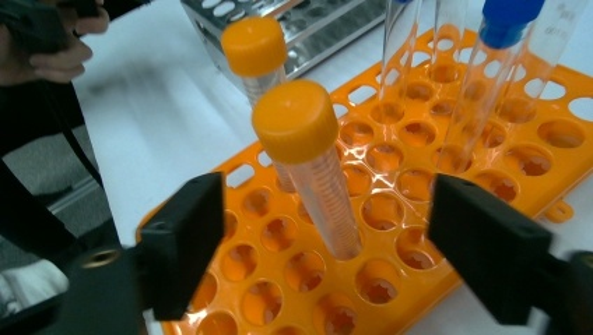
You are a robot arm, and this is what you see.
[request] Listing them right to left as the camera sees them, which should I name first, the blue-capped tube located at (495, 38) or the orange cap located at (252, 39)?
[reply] the blue-capped tube
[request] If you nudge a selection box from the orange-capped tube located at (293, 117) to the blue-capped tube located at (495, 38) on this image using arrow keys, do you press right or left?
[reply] right
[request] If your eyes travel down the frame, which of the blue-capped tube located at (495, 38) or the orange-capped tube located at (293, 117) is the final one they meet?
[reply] the orange-capped tube
